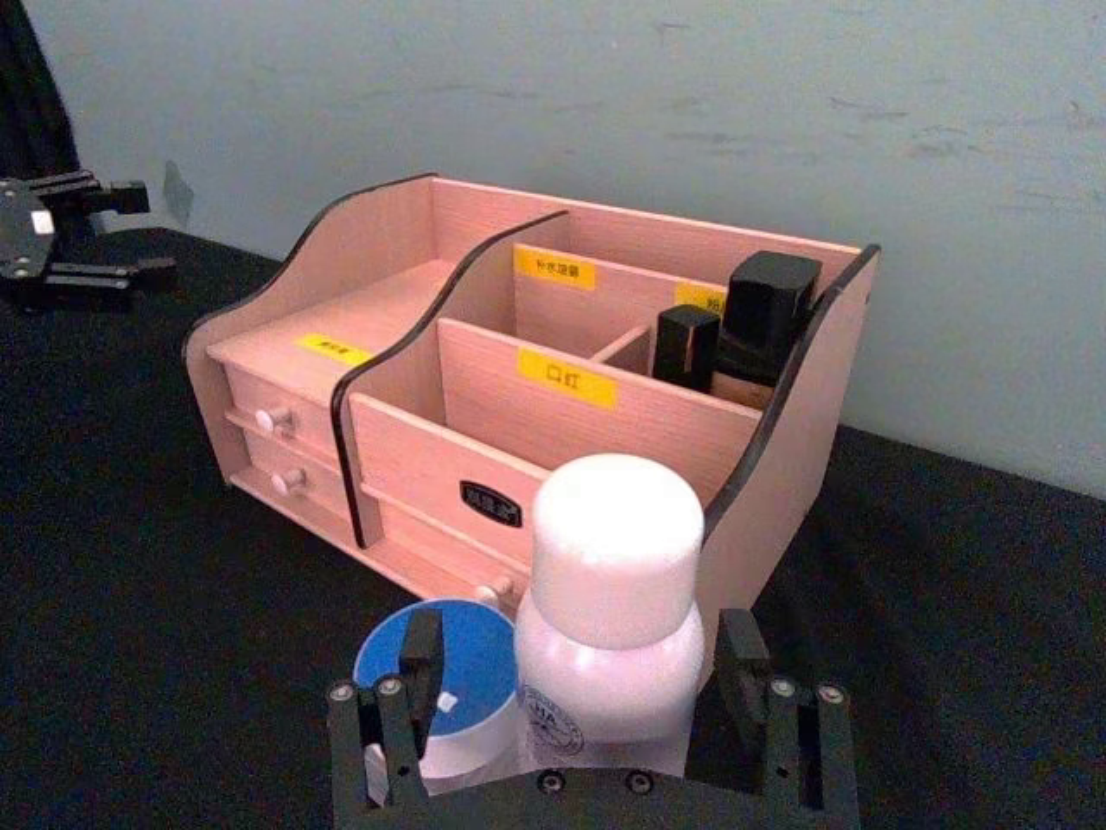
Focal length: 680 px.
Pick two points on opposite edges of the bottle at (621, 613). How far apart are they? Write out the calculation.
Real size ≈ 3.9 cm
Opposite edges: (520, 609), (699, 617)
Size in the image = √((699 − 520)² + (617 − 609)²) = 179 px
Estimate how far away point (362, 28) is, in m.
0.53
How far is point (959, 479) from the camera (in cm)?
37.7
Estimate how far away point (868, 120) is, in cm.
36.4
